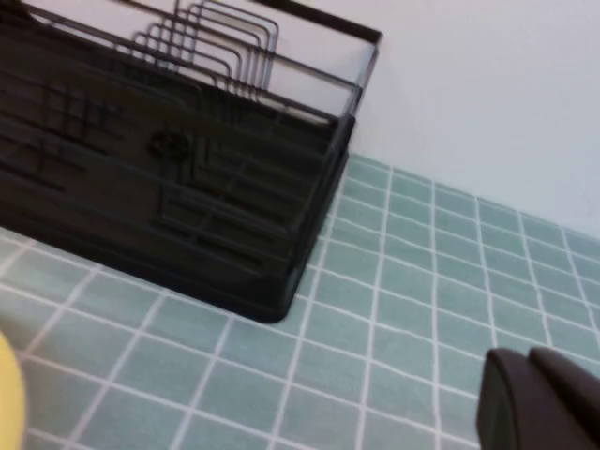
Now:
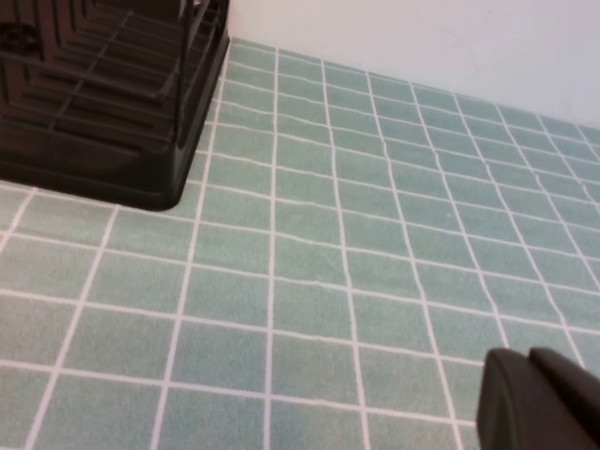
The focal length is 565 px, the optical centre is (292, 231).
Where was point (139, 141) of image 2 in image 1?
[259, 256]
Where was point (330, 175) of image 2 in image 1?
[429, 304]
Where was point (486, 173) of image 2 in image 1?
[588, 319]
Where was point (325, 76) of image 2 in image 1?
[435, 198]
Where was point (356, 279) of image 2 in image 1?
[446, 422]
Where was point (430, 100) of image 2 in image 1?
[538, 233]
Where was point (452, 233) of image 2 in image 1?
hidden
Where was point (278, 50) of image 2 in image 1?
[392, 168]
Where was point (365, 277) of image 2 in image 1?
[454, 421]
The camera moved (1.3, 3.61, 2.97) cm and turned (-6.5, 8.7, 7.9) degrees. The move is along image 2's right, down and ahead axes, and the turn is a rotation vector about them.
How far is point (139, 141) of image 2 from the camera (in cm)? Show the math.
In image 1: (259, 256)
Lens distortion: small
Without the rotation = (259, 256) rotated by (6.5, -8.7, -7.9) degrees = (171, 202)
Parallax in y = 202 - 141 = 61 px
Pixels from centre = 202 - 231 = -29 px
Depth = (focal length * move down - pixels from centre * move ahead) / parallax = (565 * 3.61 - (-29) * 2.97) / 61 = (2039.65 - (-86.13)) / 61 = 2125.78 / 61 = 34.8 cm
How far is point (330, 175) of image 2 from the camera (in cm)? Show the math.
In image 1: (429, 304)
Lens distortion: small
Without the rotation = (429, 304) rotated by (6.5, -8.7, -7.9) degrees = (344, 226)
Parallax in y = 226 - 175 = 51 px
Pixels from centre = 226 - 231 = -5 px
Depth = (focal length * move down - pixels from centre * move ahead) / parallax = (565 * 3.61 - (-5) * 2.97) / 51 = (2039.65 - (-14.85)) / 51 = 2054.5 / 51 = 40.3 cm
